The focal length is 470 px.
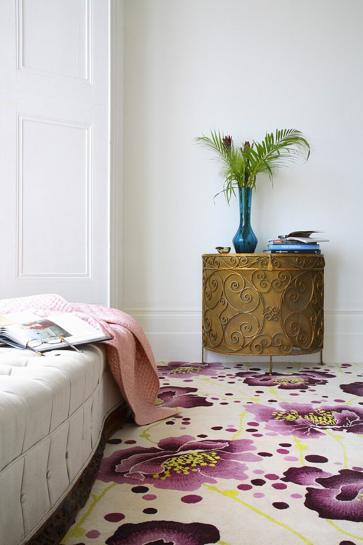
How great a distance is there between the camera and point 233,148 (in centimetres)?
331

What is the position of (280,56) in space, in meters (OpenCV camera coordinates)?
(0.71, -1.56, 3.39)

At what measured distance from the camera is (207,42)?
3385mm

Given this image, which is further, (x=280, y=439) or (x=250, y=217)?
(x=250, y=217)

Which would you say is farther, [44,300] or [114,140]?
[114,140]

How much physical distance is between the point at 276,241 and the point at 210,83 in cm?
129

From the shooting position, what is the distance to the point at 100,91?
10.00 ft

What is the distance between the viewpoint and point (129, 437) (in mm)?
1802

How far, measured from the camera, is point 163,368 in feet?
10.1

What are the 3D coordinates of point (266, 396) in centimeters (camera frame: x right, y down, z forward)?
(44, 64, 242)

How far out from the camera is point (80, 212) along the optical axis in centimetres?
299

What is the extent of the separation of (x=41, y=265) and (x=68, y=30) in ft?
4.89

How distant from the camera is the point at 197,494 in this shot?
133 cm

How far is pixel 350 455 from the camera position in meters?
1.63

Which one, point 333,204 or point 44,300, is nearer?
point 44,300

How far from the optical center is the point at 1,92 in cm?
284

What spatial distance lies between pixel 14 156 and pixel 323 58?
227cm

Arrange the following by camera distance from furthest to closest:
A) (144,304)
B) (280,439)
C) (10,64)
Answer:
(144,304), (10,64), (280,439)

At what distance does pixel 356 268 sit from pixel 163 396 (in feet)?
6.06

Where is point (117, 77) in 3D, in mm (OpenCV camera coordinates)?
(-436, -1333, 3211)

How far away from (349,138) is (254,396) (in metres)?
2.07

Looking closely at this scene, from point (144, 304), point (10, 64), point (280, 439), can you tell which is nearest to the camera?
point (280, 439)

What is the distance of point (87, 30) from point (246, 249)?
1.73m
